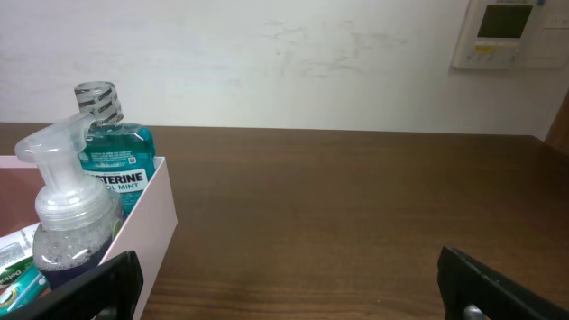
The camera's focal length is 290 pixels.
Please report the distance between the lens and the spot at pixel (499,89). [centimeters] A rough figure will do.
59 cm.
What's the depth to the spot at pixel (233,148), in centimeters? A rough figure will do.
54 cm.
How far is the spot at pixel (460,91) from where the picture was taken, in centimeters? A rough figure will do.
It's about 59 cm away.
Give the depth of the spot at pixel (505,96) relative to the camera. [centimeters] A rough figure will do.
59 cm or so.
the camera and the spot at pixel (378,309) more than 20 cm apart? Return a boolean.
true
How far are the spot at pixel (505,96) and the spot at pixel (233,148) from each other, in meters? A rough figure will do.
Straight line: 0.56 m.
